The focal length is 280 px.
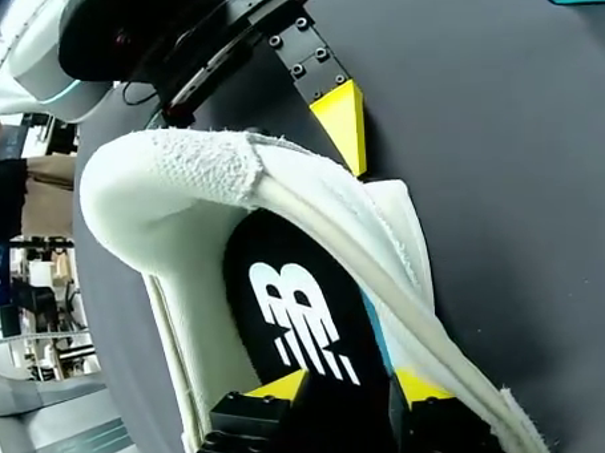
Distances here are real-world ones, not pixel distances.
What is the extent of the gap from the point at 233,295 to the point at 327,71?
9.7cm

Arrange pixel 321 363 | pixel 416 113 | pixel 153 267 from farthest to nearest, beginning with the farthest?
pixel 416 113 > pixel 321 363 > pixel 153 267

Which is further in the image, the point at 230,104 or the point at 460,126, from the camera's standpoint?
the point at 230,104

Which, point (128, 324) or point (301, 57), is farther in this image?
point (128, 324)

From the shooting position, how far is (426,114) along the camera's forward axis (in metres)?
0.125

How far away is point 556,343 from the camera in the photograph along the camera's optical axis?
81 millimetres

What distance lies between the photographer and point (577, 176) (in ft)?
0.276

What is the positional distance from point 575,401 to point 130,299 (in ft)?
1.187

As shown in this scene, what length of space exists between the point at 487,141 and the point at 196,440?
0.565 ft

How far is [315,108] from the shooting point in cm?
10.4

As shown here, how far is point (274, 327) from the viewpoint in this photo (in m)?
0.104

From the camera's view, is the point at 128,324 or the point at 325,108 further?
the point at 128,324

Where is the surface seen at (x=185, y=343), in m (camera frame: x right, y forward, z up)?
(-0.041, 0.083, -0.037)

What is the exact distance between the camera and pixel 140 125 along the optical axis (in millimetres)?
268

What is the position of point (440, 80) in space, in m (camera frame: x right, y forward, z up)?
(0.069, 0.123, 0.082)

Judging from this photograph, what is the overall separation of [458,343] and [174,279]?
121 millimetres

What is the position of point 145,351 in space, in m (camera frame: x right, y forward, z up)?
(-0.163, 0.228, -0.114)

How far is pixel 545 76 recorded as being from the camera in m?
0.093

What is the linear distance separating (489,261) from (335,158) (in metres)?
0.093

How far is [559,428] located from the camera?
67mm

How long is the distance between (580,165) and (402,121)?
0.317ft

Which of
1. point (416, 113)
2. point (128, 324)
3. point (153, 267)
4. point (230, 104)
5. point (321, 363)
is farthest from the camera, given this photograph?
point (128, 324)

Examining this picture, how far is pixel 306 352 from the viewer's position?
100mm
